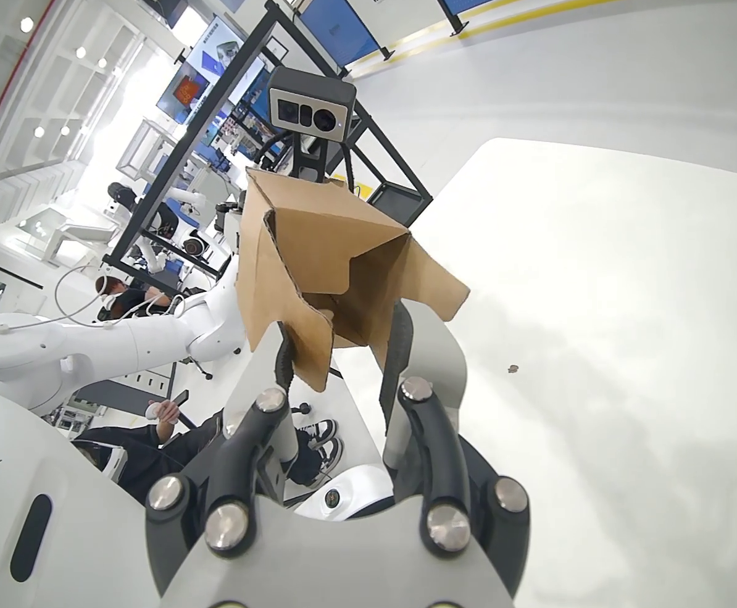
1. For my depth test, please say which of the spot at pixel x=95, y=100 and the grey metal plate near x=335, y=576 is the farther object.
the spot at pixel x=95, y=100
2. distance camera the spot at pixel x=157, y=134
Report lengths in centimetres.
About 324.8 cm.
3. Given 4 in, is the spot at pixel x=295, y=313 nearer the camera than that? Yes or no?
No
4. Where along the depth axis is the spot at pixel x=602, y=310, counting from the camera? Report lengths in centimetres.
I'd say 38.1 cm.
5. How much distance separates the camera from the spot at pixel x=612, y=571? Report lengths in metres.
Somewhere near 0.261 m.
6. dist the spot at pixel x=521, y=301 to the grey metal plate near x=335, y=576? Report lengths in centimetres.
Best guess: 47.1 cm.
